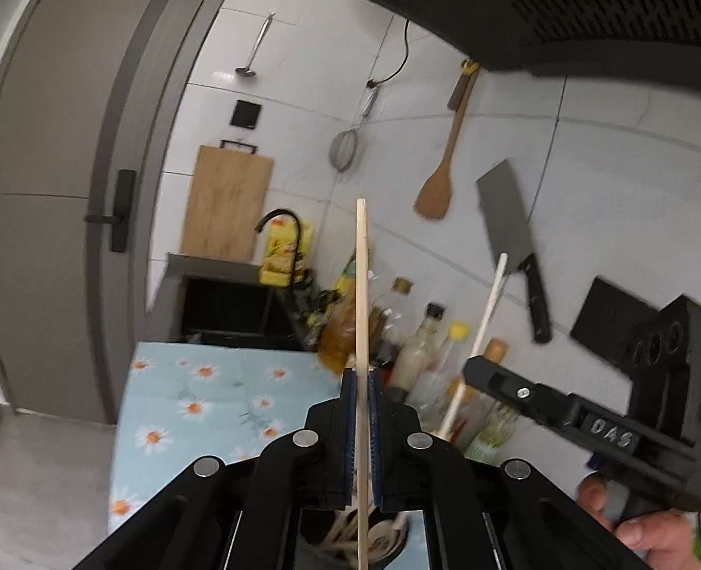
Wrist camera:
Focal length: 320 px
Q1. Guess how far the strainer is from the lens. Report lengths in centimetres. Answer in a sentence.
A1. From the look of it, the strainer is 91.7cm from the camera.

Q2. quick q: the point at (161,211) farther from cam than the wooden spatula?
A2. yes

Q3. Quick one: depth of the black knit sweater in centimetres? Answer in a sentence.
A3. This photo doesn't show any black knit sweater.

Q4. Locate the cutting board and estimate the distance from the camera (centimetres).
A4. (226,203), 96.0cm

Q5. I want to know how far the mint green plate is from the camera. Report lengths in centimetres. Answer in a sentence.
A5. This image doesn't seem to have a mint green plate in it.

